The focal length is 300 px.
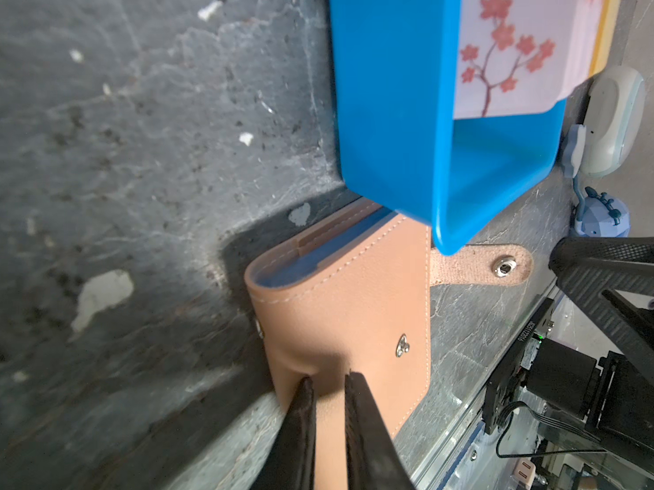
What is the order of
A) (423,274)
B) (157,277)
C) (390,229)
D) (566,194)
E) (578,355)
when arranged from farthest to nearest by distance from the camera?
(566,194) → (578,355) → (423,274) → (390,229) → (157,277)

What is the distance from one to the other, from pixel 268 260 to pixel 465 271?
97 millimetres

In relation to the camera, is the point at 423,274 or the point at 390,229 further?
the point at 423,274

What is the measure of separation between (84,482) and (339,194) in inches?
3.68

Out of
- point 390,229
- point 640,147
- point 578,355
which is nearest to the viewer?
point 390,229

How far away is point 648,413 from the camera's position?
0.853 feet

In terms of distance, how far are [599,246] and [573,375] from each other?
0.259 m

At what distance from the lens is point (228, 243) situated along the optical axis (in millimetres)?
77

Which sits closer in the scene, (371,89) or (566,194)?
(371,89)

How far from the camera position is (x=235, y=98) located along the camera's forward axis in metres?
0.069

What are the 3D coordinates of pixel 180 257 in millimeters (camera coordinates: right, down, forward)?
(-34, 2, 70)

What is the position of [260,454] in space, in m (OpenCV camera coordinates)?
(-0.023, 0.067, 0.106)

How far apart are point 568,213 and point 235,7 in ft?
1.496

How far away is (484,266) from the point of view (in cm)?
13.6

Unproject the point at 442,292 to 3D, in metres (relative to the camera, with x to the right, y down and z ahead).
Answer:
(0.067, 0.025, 0.173)

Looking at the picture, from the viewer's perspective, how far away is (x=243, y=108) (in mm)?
71

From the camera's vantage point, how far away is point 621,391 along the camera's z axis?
11.00 inches

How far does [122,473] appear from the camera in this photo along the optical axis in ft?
0.246

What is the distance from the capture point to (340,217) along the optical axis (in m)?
0.097

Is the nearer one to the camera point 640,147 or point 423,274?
point 423,274

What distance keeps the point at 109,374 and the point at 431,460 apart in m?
0.246

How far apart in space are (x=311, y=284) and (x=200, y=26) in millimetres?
60

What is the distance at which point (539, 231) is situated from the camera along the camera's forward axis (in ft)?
0.968
